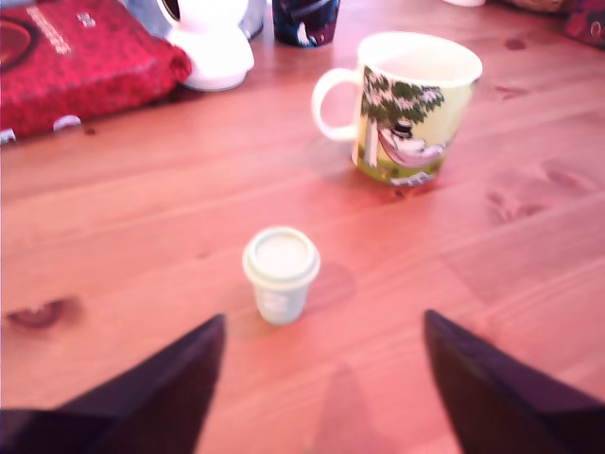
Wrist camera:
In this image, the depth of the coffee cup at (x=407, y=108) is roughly 26.5 cm.
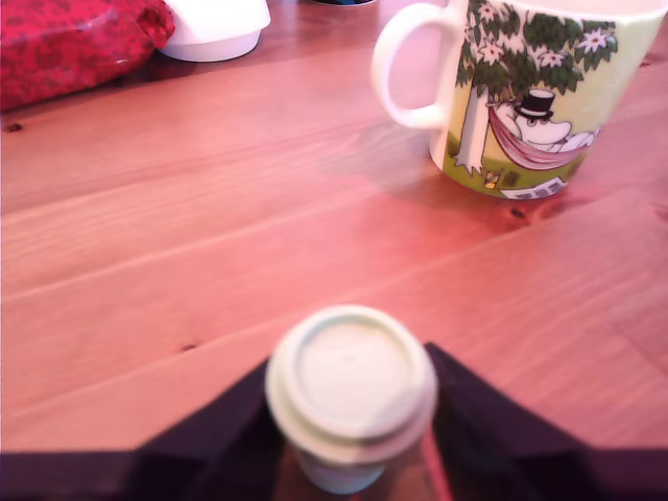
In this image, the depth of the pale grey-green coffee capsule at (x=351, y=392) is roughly 9.7 cm.
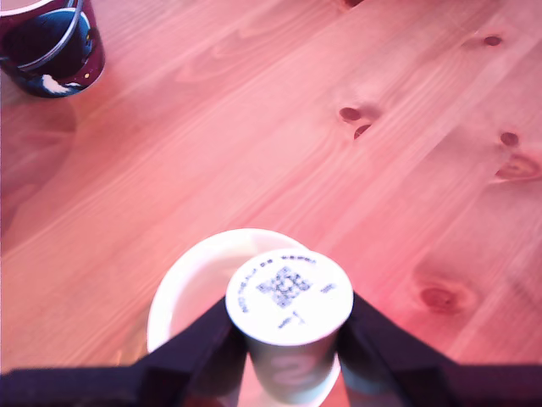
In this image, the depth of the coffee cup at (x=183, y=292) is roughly 17.0 cm.
